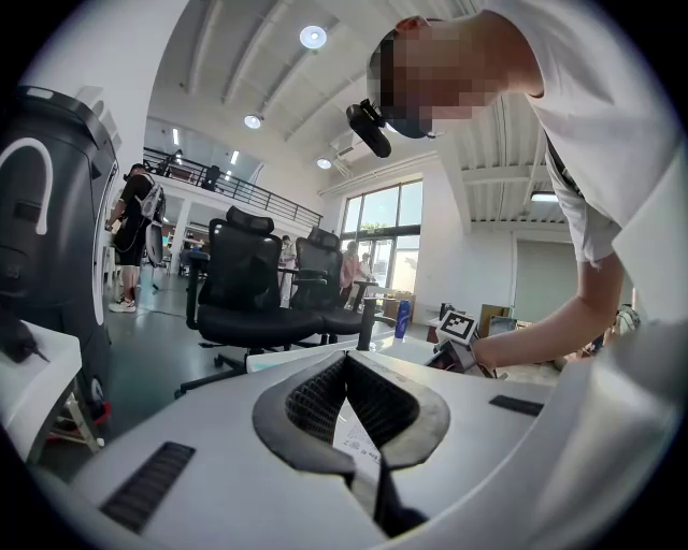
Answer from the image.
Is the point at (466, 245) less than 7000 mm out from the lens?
yes
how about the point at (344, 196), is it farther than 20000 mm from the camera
no
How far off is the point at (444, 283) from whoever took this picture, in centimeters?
365.0 cm
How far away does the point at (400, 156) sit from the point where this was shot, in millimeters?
4387 mm
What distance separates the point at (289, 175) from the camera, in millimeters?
5630 mm
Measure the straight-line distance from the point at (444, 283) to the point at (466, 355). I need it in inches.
163.8 in
